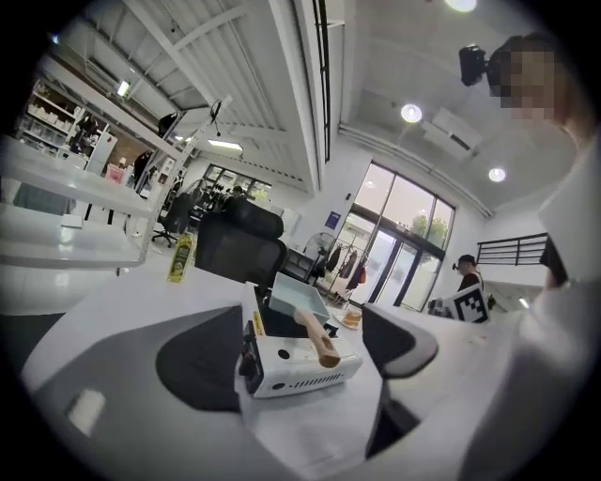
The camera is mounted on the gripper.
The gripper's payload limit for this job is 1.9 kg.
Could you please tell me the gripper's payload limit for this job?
The gripper's payload limit for this job is 1.9 kg.
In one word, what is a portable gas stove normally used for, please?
Cooking
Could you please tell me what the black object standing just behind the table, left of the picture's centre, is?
It is a black office chair with a headrest.
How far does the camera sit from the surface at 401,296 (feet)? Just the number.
11.4
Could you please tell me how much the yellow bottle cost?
Can't tell from the photo.
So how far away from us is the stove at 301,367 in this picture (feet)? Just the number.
0.6
